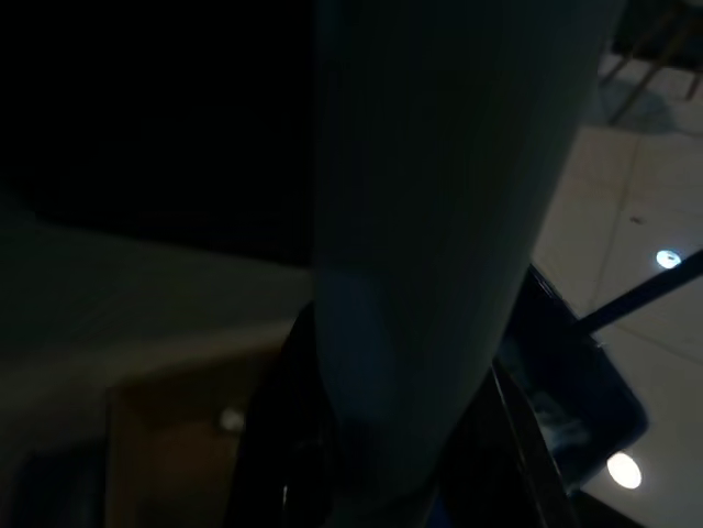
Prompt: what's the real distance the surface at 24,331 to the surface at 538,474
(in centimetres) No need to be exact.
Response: 105 centimetres

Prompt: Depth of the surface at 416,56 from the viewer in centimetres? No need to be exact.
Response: 4 centimetres

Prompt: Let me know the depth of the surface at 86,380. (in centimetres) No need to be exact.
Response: 82 centimetres

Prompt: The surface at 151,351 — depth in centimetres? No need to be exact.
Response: 85 centimetres

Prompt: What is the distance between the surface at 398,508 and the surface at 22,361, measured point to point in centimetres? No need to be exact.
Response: 98 centimetres

